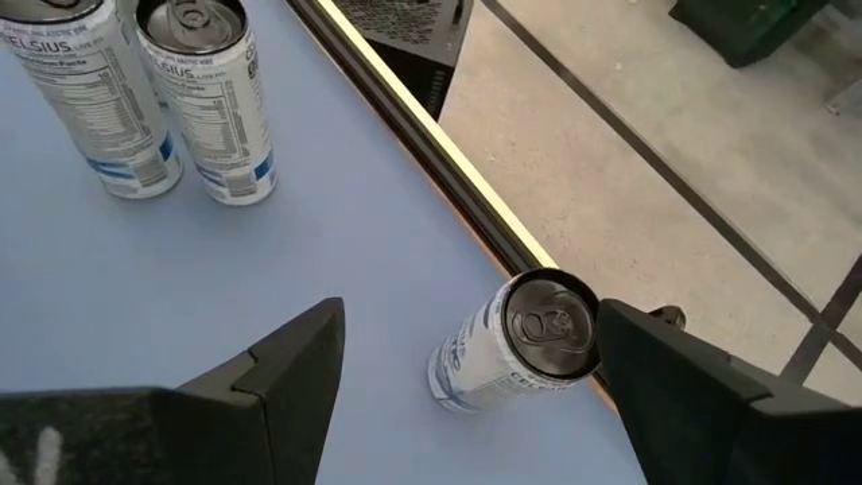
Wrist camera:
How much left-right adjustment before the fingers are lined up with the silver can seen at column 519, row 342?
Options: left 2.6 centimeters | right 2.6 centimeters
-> right 2.6 centimeters
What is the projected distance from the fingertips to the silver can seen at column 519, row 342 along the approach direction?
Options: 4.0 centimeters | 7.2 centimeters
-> 7.2 centimeters
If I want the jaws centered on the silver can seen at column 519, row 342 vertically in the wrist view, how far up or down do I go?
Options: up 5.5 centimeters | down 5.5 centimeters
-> down 5.5 centimeters
